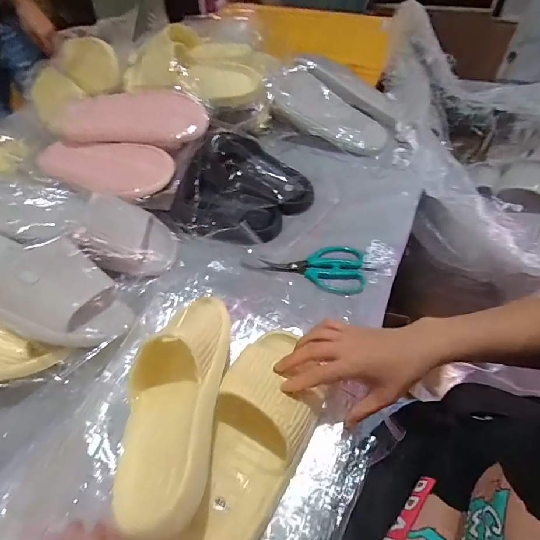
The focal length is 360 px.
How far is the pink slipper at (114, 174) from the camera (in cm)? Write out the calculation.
Edge pixels: (39, 166), (174, 170)
True size across the view ~ 22.2 cm
Apparent size = sqrt((174 - 39)**2 + (170 - 166)**2) = 135 px
Depth = focal length * true size / apparent size = 360 * 22.2 / 135 = 59.2 cm
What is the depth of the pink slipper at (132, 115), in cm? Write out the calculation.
Edge pixels: (59, 115), (208, 124)
True size across the view ~ 25.6 cm
Apparent size = sqrt((208 - 59)**2 + (124 - 115)**2) = 149 px
Depth = focal length * true size / apparent size = 360 * 25.6 / 149 = 61.9 cm
